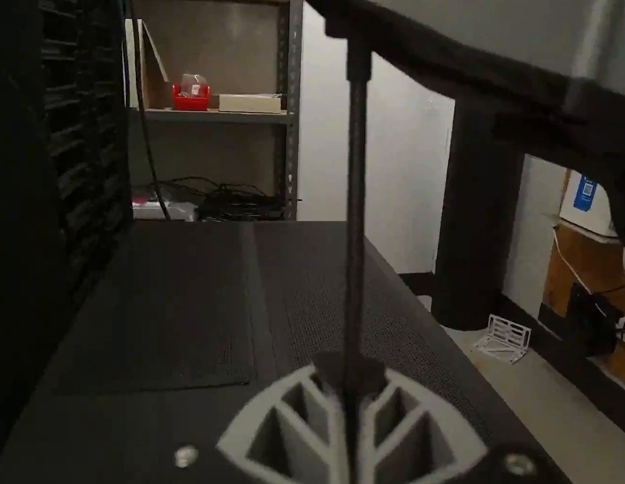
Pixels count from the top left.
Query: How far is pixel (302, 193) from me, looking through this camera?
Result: 5.9 feet or so.
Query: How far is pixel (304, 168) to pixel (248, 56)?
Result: Looks like 1.5 feet.
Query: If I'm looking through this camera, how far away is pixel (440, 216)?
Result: Maybe 6.3 feet.
